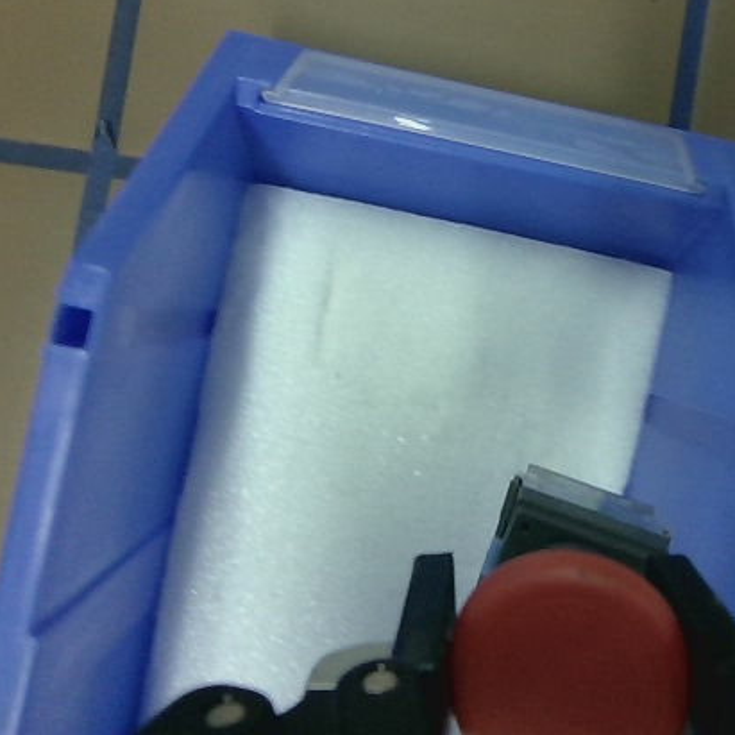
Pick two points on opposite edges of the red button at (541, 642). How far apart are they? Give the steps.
True size: about 3.6 cm
Endpoints: (455, 642), (684, 642)
Size in the image = 684 - 455 = 229 px
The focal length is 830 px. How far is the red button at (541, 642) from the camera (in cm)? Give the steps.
Depth = focal length * true size / size in the image = 830 * 3.6 / 229 = 13.0 cm
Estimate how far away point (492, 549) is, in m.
0.18
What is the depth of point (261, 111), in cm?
28.7
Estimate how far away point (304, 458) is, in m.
0.32
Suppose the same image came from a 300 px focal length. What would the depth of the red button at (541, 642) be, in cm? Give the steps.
Depth = focal length * true size / size in the image = 300 * 3.6 / 229 = 4.7 cm
